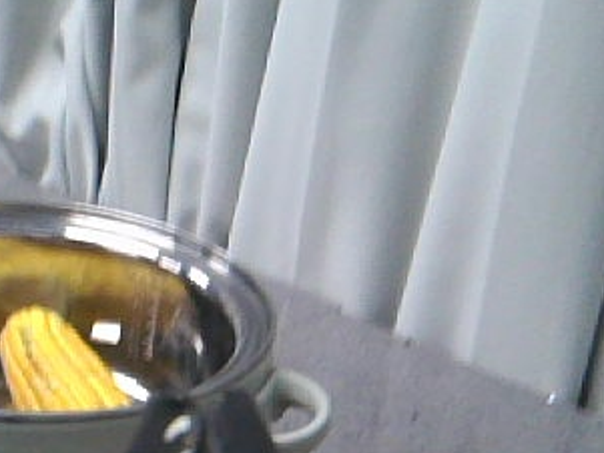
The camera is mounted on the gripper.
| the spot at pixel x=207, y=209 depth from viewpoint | 91cm |
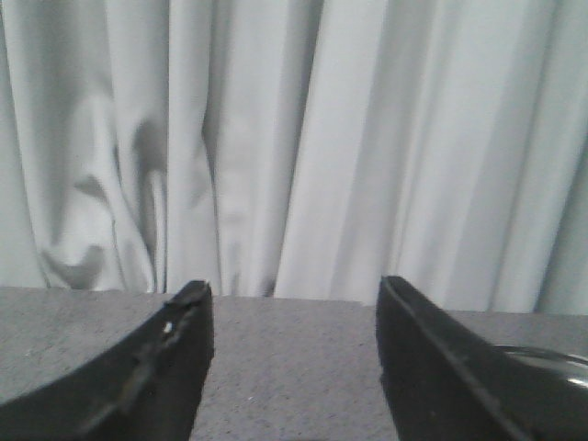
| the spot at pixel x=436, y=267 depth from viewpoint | 66cm |
